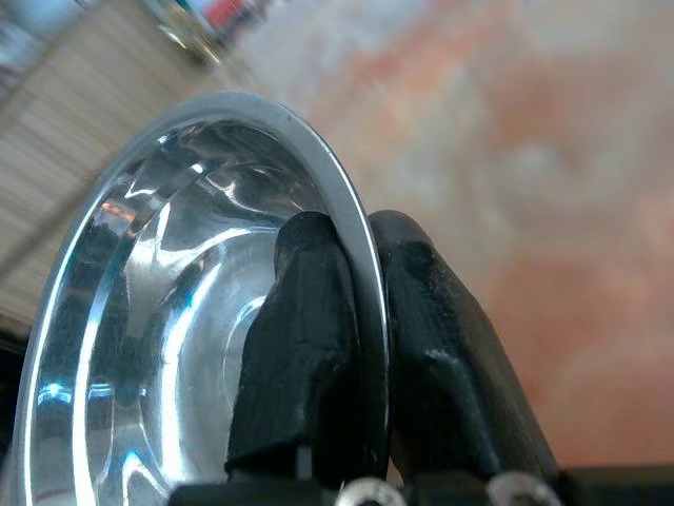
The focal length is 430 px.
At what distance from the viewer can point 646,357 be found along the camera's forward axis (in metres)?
0.101

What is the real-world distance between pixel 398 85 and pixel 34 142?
836mm

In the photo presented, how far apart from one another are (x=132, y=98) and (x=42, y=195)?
0.893 ft

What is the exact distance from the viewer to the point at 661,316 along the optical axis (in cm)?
10.4

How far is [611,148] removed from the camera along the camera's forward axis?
0.463 feet

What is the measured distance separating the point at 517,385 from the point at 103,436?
0.472 ft

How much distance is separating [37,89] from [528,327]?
0.991 m

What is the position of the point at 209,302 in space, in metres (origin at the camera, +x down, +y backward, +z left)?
(0.019, -0.150, 0.045)

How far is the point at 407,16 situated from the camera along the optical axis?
318mm

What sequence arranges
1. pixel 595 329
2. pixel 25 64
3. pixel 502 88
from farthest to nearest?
pixel 25 64
pixel 502 88
pixel 595 329

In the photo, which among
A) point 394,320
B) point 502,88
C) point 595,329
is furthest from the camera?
point 502,88

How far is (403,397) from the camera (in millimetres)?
60

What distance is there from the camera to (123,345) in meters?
0.156

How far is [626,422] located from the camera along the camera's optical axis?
0.096 meters

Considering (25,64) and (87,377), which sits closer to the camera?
(87,377)

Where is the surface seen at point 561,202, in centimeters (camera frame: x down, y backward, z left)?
(-1.6, -14.2, -7.7)

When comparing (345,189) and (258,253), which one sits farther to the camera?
(258,253)

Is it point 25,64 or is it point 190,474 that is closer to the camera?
point 190,474

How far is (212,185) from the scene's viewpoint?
139mm

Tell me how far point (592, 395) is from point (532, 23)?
0.186 m

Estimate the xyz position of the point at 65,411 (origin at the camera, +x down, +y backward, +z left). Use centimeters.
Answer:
(5.6, -14.6, 9.4)

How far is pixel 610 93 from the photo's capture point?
15.4cm
